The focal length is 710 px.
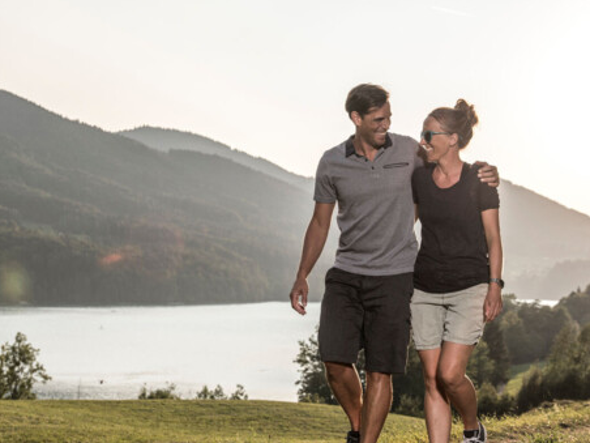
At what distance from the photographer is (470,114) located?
5419 millimetres

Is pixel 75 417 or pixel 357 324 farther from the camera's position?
pixel 75 417

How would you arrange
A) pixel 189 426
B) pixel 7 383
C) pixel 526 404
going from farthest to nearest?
pixel 7 383 → pixel 526 404 → pixel 189 426

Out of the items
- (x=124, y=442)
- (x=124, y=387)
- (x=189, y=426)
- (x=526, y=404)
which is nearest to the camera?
(x=124, y=442)

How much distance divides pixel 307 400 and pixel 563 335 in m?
23.4

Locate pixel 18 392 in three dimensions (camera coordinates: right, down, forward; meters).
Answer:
(-21.54, 13.39, 58.25)

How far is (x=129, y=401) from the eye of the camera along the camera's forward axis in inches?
1504

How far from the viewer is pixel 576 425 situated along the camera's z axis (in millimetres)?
10180

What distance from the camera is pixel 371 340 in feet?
17.7

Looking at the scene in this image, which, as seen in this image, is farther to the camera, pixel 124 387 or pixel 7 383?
pixel 124 387

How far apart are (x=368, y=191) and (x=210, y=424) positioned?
2779cm

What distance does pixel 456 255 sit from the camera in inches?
207

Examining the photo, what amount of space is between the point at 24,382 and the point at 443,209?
5982 centimetres

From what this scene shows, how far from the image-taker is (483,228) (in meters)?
5.34

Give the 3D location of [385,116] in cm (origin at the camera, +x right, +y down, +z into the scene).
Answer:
(68, -78, 522)

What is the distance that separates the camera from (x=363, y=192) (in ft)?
17.3

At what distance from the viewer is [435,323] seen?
540 cm

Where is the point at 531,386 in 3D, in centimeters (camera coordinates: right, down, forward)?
(1597, 1106, 4707)

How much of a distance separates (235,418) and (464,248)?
93.8 ft

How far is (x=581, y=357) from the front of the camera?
47.4 metres

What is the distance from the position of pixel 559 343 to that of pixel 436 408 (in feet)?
195

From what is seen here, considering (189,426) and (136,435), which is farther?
(189,426)

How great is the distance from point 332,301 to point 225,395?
7070cm
